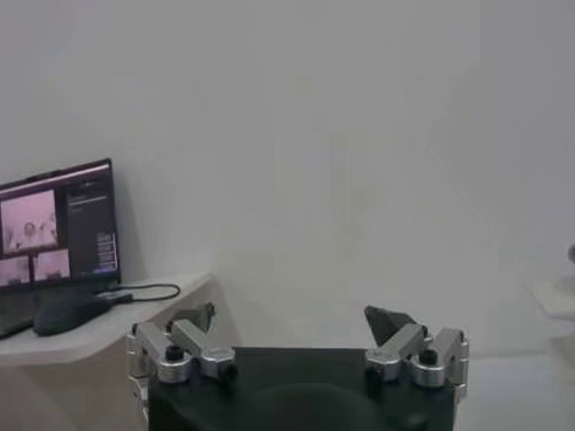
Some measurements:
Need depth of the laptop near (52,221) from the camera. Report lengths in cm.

~82.4 cm.

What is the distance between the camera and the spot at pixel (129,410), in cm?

~84.4 cm.

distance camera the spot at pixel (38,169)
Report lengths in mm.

~864 mm.

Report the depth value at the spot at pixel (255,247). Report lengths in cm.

~74.0 cm.

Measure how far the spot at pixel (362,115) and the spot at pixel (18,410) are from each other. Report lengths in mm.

~1061 mm.

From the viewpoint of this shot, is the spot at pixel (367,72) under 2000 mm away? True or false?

True.

